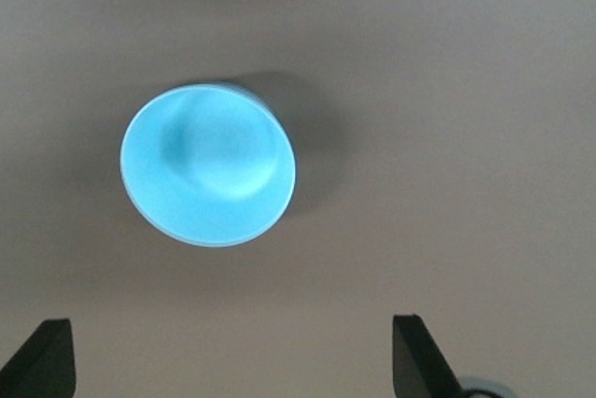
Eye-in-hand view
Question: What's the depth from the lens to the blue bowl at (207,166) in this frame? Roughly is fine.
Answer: roughly 414 mm

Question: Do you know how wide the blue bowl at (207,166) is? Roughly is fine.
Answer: roughly 120 mm

